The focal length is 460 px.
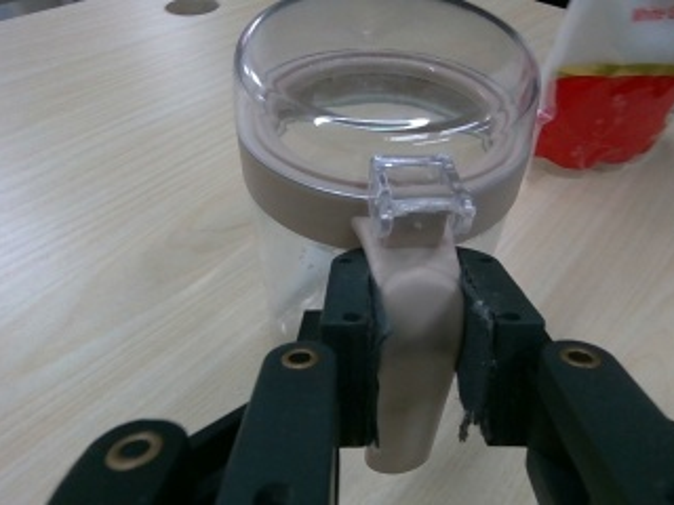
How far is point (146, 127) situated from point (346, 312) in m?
0.255

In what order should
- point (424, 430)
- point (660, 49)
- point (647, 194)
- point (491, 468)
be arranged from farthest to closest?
point (647, 194) → point (660, 49) → point (491, 468) → point (424, 430)

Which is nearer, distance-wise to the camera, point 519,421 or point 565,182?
point 519,421

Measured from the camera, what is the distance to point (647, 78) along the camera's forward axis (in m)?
0.198

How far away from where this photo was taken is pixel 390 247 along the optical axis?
9.0 centimetres

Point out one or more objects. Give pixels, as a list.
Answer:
- clear clasp (418,194)
- beige seal ring (298,198)

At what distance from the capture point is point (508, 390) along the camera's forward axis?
2.91 inches

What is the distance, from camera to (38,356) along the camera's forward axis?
0.583 feet

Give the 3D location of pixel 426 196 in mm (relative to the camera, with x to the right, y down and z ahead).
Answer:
(17, -11, 87)

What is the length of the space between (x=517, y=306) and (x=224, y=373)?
4.91 inches

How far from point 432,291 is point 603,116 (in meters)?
0.188

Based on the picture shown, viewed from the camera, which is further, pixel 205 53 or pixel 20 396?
pixel 205 53

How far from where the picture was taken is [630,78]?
0.197 metres

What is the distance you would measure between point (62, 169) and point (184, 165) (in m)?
0.064

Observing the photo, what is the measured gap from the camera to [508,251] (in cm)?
21.2

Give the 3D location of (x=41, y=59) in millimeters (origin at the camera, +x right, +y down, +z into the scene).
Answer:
(-219, -143, 354)

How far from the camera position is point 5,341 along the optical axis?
0.599ft

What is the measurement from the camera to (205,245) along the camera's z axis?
0.217m
